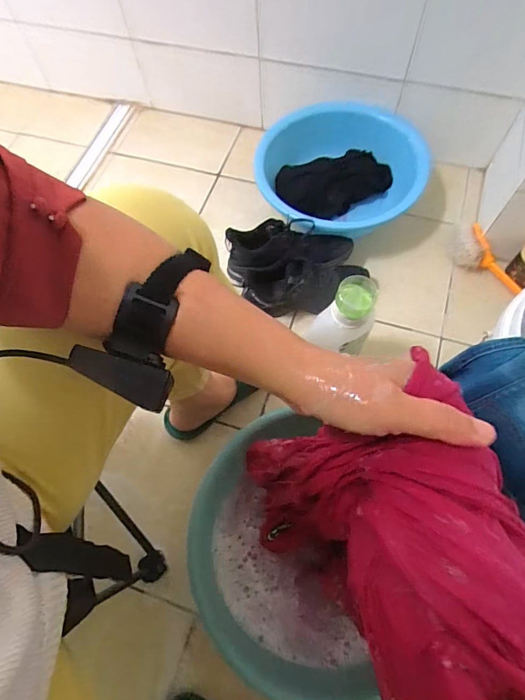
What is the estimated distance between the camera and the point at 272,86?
1.145 metres

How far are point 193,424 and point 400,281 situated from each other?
0.553 metres

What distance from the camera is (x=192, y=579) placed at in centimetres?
57.0

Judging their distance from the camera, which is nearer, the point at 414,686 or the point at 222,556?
the point at 414,686

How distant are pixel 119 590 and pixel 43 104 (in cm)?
151.6

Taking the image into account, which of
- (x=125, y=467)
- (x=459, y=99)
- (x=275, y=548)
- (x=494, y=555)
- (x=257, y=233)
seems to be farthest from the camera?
(x=459, y=99)

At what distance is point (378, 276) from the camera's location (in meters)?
0.893

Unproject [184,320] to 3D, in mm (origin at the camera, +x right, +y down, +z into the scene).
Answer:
(-52, -19, 262)

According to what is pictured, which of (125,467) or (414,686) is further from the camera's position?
(125,467)

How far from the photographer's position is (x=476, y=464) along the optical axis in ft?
0.742

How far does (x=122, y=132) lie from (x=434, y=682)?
1.415m

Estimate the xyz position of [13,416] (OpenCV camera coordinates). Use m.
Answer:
(-0.218, 0.058, 0.345)

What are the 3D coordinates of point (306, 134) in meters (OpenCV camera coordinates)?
(0.108, -0.524, 0.959)

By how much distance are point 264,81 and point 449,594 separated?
4.254ft

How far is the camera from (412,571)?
202 mm

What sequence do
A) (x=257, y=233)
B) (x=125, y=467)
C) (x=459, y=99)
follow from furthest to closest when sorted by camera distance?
1. (x=459, y=99)
2. (x=257, y=233)
3. (x=125, y=467)

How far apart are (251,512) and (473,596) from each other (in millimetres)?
487

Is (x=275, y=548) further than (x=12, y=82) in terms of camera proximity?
No

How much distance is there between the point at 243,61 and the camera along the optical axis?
3.540 feet

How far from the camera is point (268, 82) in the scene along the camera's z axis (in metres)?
1.127

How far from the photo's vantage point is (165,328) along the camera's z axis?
27.1 centimetres

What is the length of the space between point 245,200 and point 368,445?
921mm

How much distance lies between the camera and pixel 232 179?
3.514 ft
